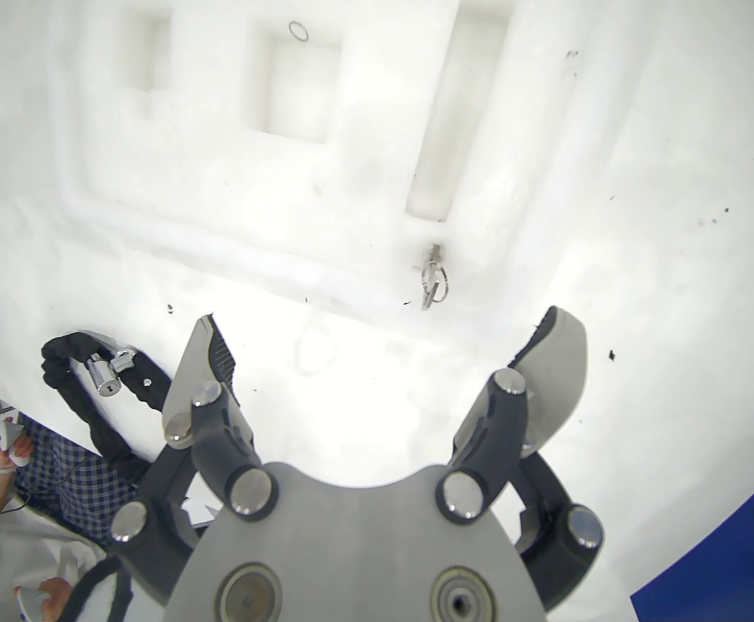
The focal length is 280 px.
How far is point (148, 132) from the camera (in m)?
0.16
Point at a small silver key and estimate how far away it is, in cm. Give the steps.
Position in the image: (434, 281)
Endpoints: (434, 244), (435, 302)
Span in pixels = sqrt((435 - 434)**2 + (302 - 244)**2) = 58 px
True span ~ 3.2 cm
Distance from the camera = focal length * true span / span in pixels = 280 * 3.2 / 58 = 15.4 cm
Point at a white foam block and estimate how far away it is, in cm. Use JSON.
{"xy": [194, 194], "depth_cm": 16.4}
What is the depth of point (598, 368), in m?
0.18
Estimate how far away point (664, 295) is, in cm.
15.9
